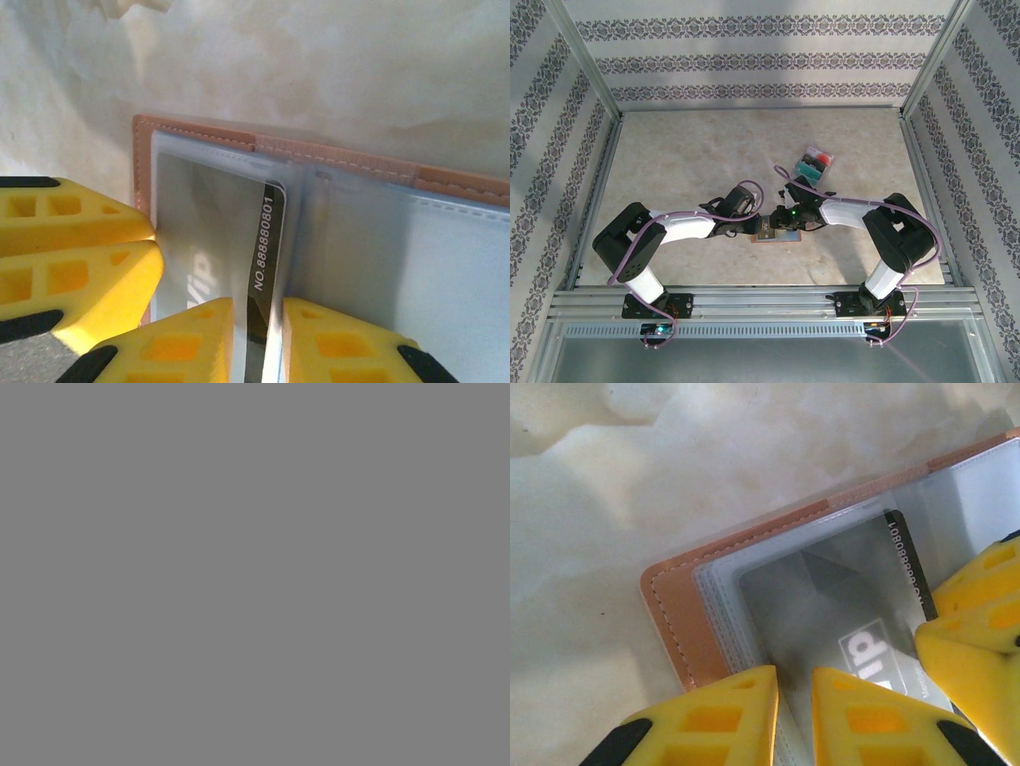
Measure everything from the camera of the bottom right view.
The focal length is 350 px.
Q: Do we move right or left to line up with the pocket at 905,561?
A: Right, that's it.
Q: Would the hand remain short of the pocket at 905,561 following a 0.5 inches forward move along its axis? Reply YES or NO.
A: YES
